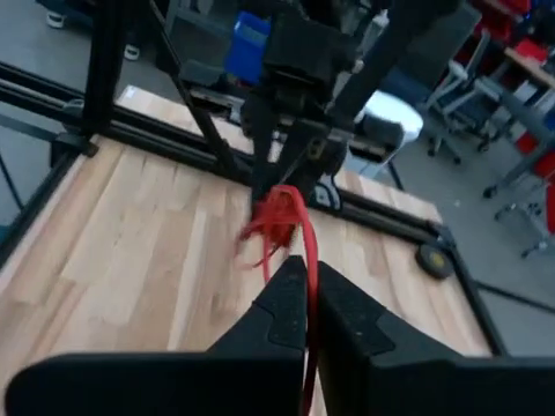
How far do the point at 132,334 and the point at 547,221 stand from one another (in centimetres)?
325.0

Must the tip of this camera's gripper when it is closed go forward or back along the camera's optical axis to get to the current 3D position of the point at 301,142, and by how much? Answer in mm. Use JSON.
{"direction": "forward", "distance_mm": 177}

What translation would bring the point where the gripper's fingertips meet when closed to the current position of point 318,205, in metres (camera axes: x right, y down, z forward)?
(0.067, -0.024, 0.588)

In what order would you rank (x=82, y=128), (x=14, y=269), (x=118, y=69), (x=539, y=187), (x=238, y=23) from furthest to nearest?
(x=539, y=187) > (x=238, y=23) > (x=82, y=128) > (x=118, y=69) > (x=14, y=269)

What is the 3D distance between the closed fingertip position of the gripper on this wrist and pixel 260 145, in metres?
0.194

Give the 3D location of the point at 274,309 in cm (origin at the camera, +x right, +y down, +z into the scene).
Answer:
(-0.1, 2.0, 7.2)

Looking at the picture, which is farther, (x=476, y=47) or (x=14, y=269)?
(x=476, y=47)

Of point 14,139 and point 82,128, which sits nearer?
point 82,128

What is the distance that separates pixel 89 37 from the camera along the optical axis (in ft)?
7.246

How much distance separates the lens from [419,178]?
9.796 ft

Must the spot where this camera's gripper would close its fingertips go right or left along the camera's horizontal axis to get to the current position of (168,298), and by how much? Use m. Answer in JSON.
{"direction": "left", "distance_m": 0.140}

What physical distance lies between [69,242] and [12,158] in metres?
1.242

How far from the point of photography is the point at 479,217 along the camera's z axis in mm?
2945

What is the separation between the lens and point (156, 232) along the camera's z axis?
0.504 metres

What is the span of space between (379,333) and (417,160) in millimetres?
3429

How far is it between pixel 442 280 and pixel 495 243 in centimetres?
240.0

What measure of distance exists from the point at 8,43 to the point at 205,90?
213.6cm

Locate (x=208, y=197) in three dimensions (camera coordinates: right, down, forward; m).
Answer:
(-0.111, -0.018, 0.602)

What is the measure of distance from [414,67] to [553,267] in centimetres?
187.7

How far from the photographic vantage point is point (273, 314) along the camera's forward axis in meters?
0.070

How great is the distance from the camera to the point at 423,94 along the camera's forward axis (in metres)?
2.738

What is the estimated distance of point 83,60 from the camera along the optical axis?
6.623 ft

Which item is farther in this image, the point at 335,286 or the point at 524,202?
the point at 524,202

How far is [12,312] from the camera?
1.175 ft

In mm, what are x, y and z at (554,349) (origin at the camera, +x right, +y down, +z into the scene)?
(1569, 804, 2118)

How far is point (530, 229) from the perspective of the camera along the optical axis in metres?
3.156

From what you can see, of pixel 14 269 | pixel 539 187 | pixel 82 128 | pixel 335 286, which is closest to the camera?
pixel 335 286
